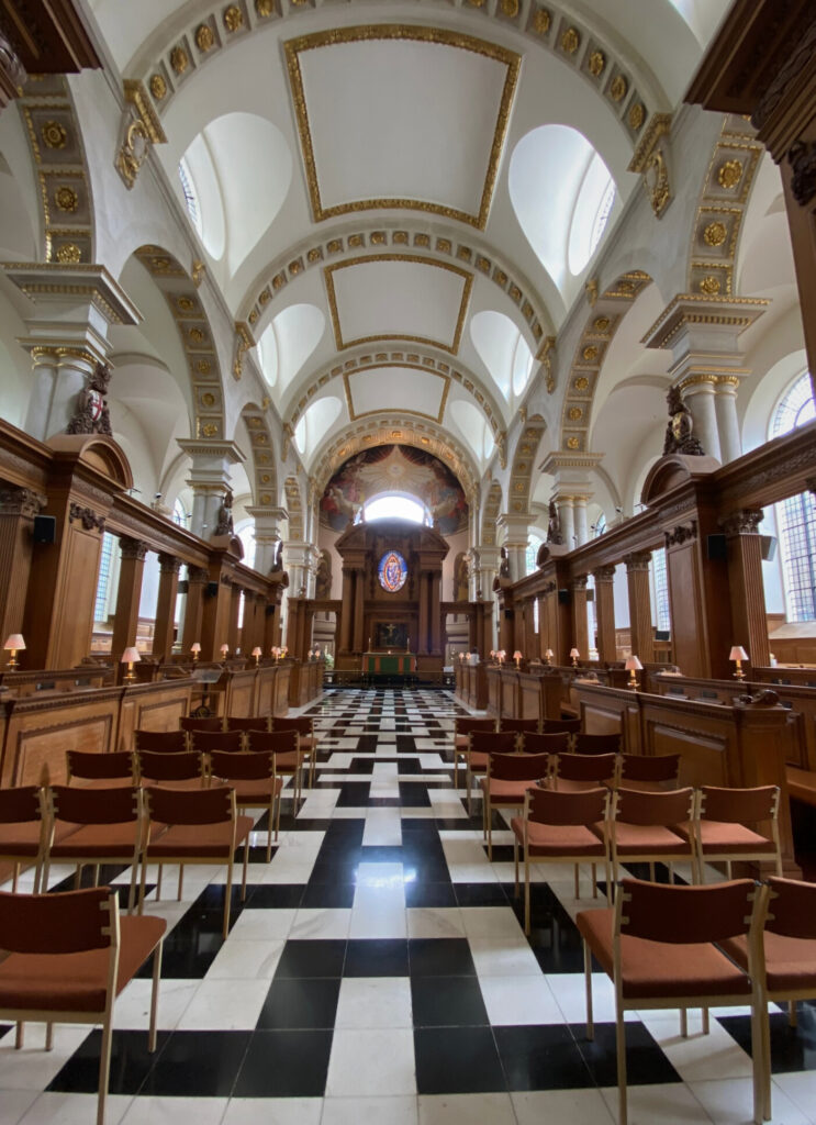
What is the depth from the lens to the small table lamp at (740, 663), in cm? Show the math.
Opposite edges: (734, 645), (744, 680)
Real size across the view ≈ 41.5 cm
Apparent size = sqrt((744 - 734)^2 + (680 - 645)^2) = 36 px
Focal length ≈ 550 px
Depth = focal length * real size / apparent size = 550 * 41.5 / 36 = 634.0 cm
